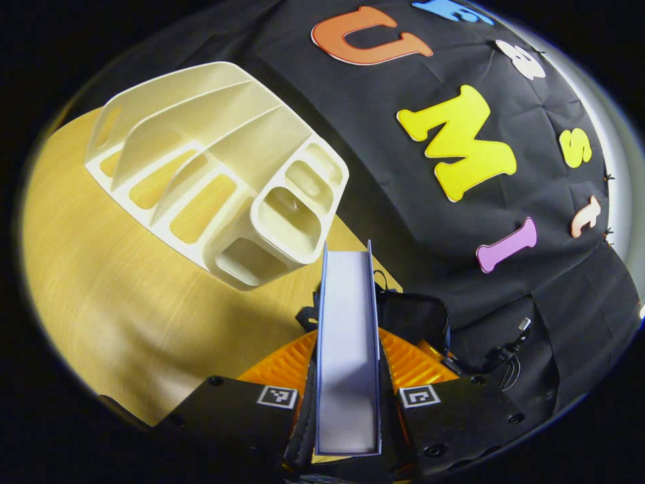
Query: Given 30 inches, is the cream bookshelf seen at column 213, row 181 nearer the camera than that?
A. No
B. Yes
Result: B.
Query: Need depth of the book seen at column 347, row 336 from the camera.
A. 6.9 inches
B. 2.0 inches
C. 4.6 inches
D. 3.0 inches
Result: C.
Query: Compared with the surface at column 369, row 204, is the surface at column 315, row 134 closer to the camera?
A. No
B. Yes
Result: B.
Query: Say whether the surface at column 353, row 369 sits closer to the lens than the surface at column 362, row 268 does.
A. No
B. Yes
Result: B.
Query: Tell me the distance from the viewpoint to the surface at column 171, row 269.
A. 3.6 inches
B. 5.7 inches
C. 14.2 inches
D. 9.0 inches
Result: D.
